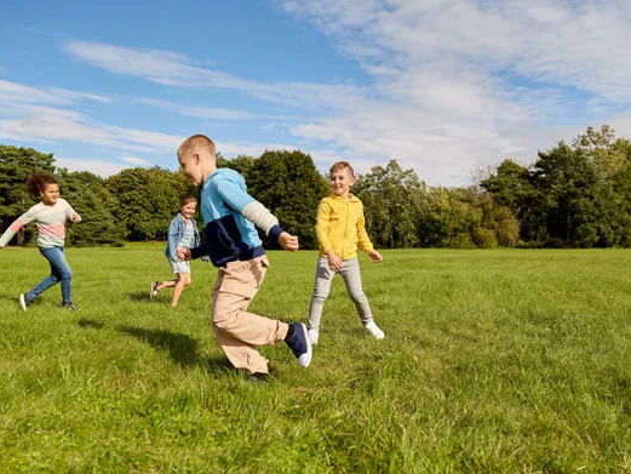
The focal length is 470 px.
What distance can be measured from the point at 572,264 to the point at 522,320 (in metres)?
15.0

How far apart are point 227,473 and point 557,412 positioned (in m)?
2.44

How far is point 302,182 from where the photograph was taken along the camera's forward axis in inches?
2070

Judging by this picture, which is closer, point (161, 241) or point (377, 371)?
point (377, 371)

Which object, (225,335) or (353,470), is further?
(225,335)

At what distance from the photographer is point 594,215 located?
4729 centimetres

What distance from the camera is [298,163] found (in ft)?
174

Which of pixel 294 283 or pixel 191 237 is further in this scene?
pixel 294 283

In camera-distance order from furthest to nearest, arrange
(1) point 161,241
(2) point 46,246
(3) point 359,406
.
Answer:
1. (1) point 161,241
2. (2) point 46,246
3. (3) point 359,406

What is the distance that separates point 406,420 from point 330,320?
4.36 meters

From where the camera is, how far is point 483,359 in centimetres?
484

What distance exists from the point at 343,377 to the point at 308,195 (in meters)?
48.5

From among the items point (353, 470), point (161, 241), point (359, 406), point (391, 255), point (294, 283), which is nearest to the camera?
point (353, 470)

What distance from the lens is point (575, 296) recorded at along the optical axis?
9644mm

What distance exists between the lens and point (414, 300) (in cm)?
943

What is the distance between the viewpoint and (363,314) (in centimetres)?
629

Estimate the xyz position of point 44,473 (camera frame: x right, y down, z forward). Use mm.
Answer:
(-1375, 1197, 2343)

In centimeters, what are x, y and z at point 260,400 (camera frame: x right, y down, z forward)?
(-40, 119, 342)

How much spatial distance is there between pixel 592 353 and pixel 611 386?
1.28m

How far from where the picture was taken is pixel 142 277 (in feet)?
46.8

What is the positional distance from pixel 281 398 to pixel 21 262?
19514 mm

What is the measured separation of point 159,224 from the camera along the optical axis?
6860 cm

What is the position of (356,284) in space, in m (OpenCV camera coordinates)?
(0.53, 0.61, 6.14)
